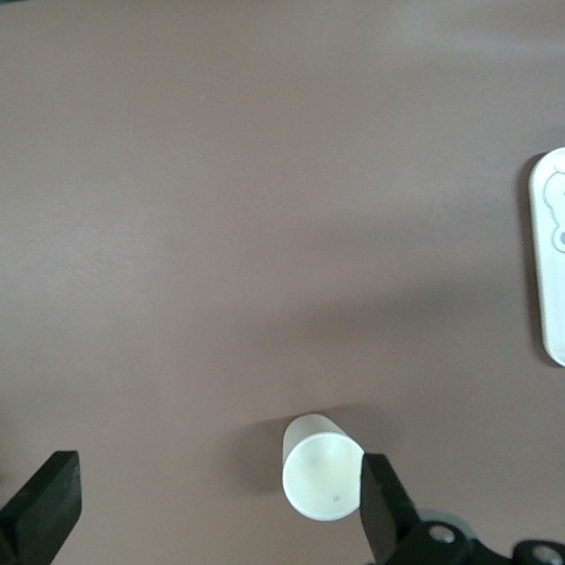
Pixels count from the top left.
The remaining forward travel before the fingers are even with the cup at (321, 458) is 240 mm.
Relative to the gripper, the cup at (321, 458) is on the right.
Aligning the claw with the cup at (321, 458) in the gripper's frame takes 72 mm right and 98 mm down.
